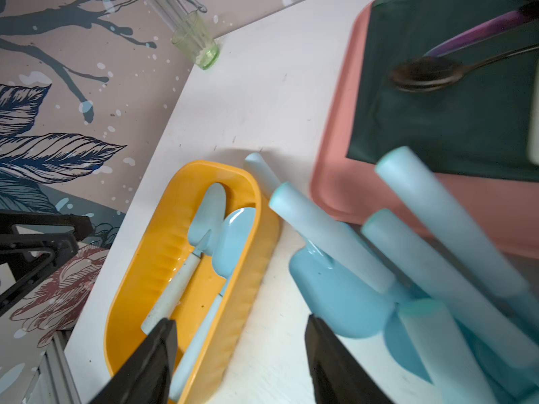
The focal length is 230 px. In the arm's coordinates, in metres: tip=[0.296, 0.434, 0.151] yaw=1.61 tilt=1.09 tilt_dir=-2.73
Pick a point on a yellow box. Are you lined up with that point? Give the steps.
Yellow box: at (164, 248)
Where the gripper would land if it went straight down: (329, 332)
Gap right in the image ≈ -0.201 m
Gap up in the image ≈ 0.096 m
Image right, in the arm's axes = (cos(yaw), sin(yaw)) = (cos(1.61), sin(1.61)) = (-0.039, 0.999)
Image up, in the arm's axes = (-sin(yaw), cos(yaw)) = (-0.999, -0.039)
Move = gap right × image right + gap up × image up = -0.201 × (-0.039, 0.999) + 0.096 × (-0.999, -0.039) = (-0.088, -0.205) m
Goal = tip + move = (0.296, 0.434) + (-0.088, -0.205) = (0.208, 0.229) m
Distance to move = √((-0.088)² + (-0.205)²) = 0.223 m
Lined up (within 0.02 m)? 0.223 ≥ 0.02, so no
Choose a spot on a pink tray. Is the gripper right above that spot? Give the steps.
Pink tray: at (346, 187)
Where the gripper would land if it went straight down: (329, 332)
Gap right in the image ≈ 0.039 m
Gap up in the image ≈ 0.121 m
Image right, in the arm's axes = (cos(yaw), sin(yaw)) = (cos(1.61), sin(1.61)) = (-0.039, 0.999)
Image up, in the arm's axes = (-sin(yaw), cos(yaw)) = (-0.999, -0.039)
Move = gap right × image right + gap up × image up = 0.039 × (-0.039, 0.999) + 0.121 × (-0.999, -0.039) = (-0.122, 0.034) m
Goal = tip + move = (0.296, 0.434) + (-0.122, 0.034) = (0.174, 0.468) m
Distance to move = √((-0.122)² + 0.034²) = 0.127 m
Lined up (within 0.02 m)? 0.127 ≥ 0.02, so no
